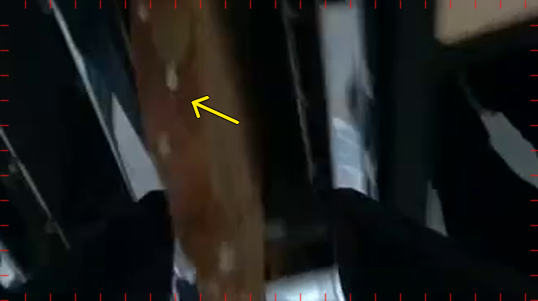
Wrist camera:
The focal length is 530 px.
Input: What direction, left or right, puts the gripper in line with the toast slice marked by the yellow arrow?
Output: Left for the toast slice marked by the yellow arrow.
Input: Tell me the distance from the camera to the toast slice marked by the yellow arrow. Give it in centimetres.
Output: Somewhere near 9.7 centimetres.
